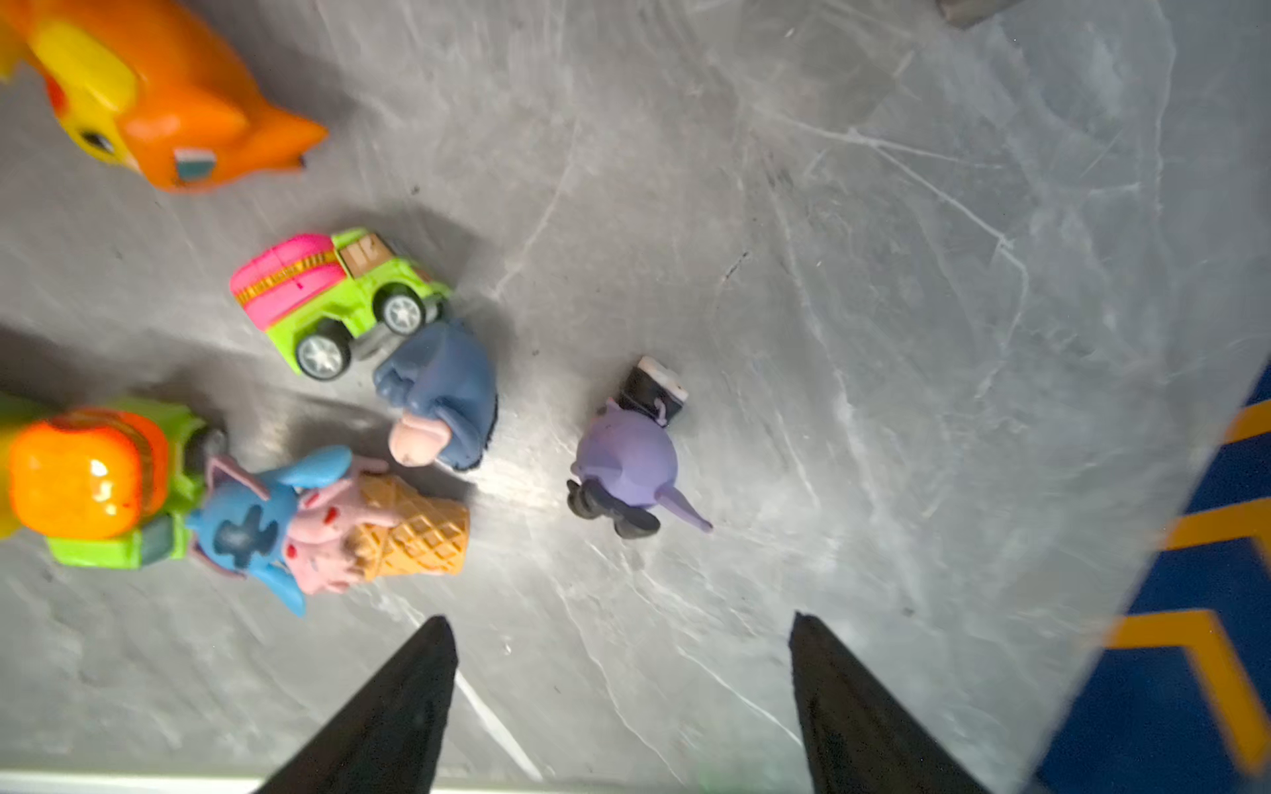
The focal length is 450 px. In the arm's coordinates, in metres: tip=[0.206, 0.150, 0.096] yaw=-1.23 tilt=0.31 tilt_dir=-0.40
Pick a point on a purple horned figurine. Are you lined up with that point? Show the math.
Purple horned figurine: pixel (624, 467)
Where the gripper would land: (591, 515)
Error right in the image ≈ 0.011 m
Error up in the image ≈ 0.014 m
Image right, in the arm's axes = (cos(yaw), sin(yaw)) = (cos(-1.23), sin(-1.23)) = (0.334, -0.942)
Image up, in the arm's axes = (-sin(yaw), cos(yaw)) = (0.942, 0.334)
Move = error right × image right + error up × image up = 0.011 × (0.334, -0.942) + 0.014 × (0.942, 0.334) = (0.017, -0.006) m
Target = tip + move = (0.206, 0.150) + (0.017, -0.006) = (0.223, 0.144) m
Distance to move = √(0.017² + (-0.006)²) = 0.018 m
Lined up (within 0.02 m)? 0.018 < 0.02, so yes
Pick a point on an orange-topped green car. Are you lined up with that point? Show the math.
Orange-topped green car: pixel (108, 467)
Where the gripper would land: (591, 515)
Error right in the image ≈ -0.124 m
Error up in the image ≈ 0.026 m
Image right, in the arm's axes = (cos(yaw), sin(yaw)) = (cos(-1.23), sin(-1.23)) = (0.334, -0.942)
Image up, in the arm's axes = (-sin(yaw), cos(yaw)) = (0.942, 0.334)
Move = error right × image right + error up × image up = -0.124 × (0.334, -0.942) + 0.026 × (0.942, 0.334) = (-0.017, 0.125) m
Target = tip + move = (0.206, 0.150) + (-0.017, 0.125) = (0.189, 0.275) m
Distance to move = √((-0.017)² + 0.125²) = 0.126 m
Lined up (within 0.02 m)? 0.126 ≥ 0.02, so no
